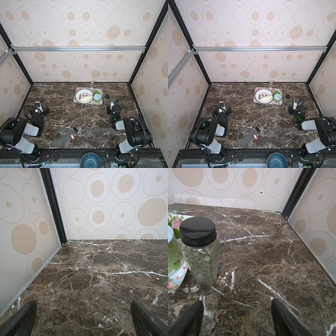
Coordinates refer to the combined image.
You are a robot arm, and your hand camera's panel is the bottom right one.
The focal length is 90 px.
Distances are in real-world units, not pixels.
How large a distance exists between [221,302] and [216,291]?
0.020 metres

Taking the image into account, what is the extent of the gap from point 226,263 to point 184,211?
24.8 cm

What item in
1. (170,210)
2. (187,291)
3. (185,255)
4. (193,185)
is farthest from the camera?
(193,185)

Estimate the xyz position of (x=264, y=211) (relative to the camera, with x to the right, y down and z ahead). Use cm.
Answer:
(5.0, -16.0, 41.5)

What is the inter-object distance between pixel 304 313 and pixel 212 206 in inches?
15.69

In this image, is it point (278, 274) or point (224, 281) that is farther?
point (278, 274)

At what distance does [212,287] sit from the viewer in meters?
0.165

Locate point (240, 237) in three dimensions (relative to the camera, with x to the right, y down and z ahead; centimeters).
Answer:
(-3.6, -3.9, 27.1)

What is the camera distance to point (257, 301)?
0.175 meters

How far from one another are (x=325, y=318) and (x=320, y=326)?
0.020 metres

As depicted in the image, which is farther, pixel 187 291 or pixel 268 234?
pixel 268 234

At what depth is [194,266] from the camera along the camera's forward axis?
0.127 metres

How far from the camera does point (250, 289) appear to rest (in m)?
0.184

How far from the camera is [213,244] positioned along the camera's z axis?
11.4 cm

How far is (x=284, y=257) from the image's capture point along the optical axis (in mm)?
264

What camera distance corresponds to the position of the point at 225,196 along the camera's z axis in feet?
1.245

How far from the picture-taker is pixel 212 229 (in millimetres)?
106
